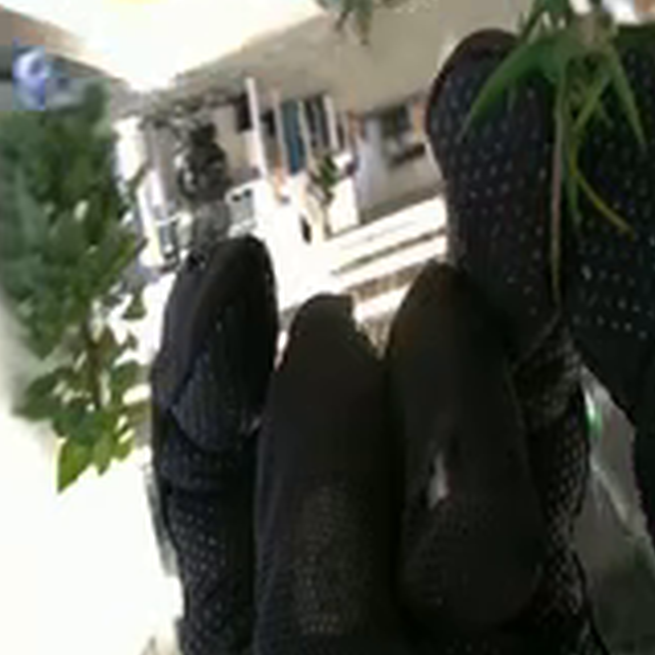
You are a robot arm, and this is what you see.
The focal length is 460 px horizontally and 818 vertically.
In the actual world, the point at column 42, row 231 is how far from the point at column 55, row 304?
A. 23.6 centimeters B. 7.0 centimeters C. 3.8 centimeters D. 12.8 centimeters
A. 23.6 centimeters
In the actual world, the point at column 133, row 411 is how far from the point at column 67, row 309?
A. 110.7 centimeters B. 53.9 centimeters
B. 53.9 centimeters
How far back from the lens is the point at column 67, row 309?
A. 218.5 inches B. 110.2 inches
B. 110.2 inches
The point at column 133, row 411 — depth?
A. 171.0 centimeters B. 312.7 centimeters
B. 312.7 centimeters
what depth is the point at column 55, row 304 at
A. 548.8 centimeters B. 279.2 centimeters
B. 279.2 centimeters
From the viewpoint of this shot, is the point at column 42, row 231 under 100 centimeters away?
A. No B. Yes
A. No
